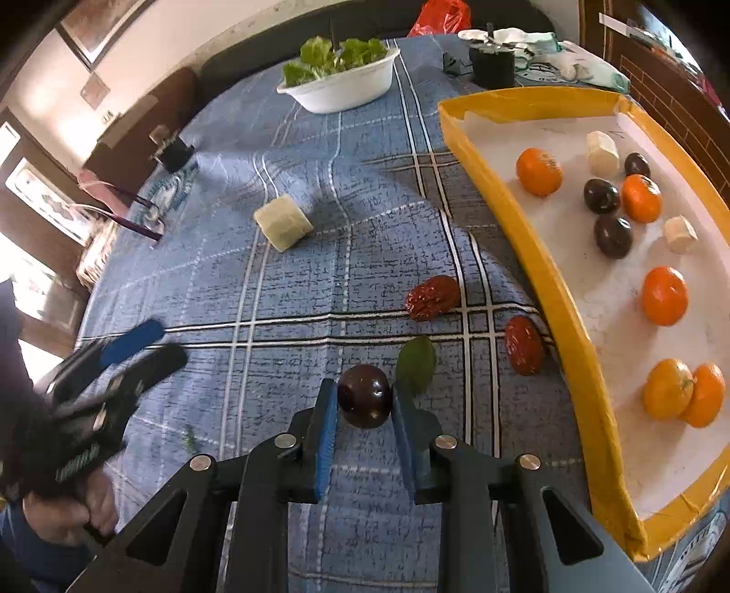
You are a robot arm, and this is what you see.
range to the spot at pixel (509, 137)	179 millimetres
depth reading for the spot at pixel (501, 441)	118 millimetres
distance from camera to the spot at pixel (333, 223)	202 millimetres
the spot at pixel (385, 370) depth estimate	152 millimetres
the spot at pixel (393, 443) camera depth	135 millimetres
